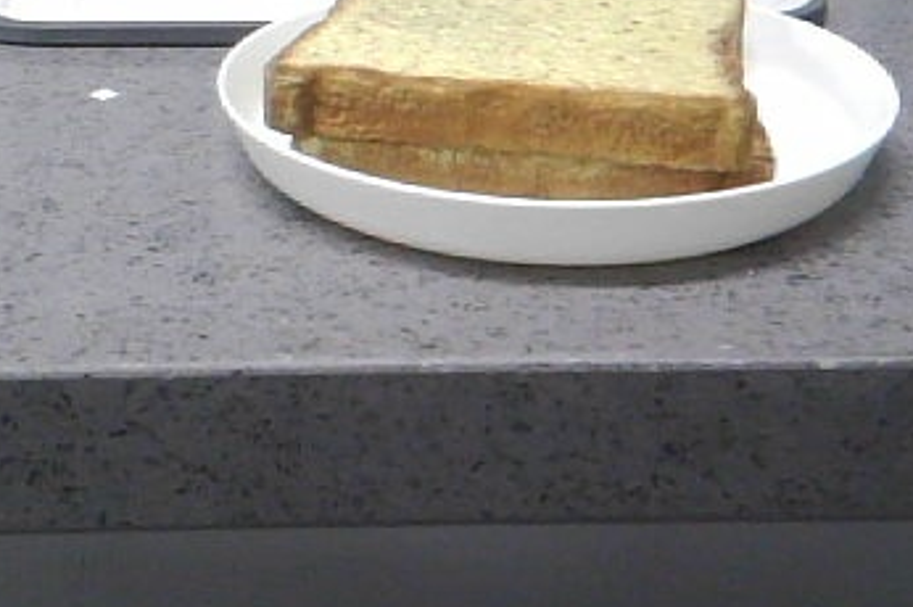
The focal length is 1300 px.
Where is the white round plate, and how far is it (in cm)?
(827, 106), 37.4 cm
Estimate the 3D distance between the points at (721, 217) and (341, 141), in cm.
9.2
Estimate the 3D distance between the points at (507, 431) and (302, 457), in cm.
4.3
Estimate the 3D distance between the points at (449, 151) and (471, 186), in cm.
1.0
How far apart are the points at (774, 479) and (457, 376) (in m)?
0.07
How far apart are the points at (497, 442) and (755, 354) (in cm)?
5.6
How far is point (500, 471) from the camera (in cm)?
27.0
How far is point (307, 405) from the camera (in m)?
0.26
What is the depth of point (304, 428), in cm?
26.6
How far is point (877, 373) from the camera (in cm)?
26.6
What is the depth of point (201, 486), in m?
0.27
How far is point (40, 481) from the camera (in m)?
0.27
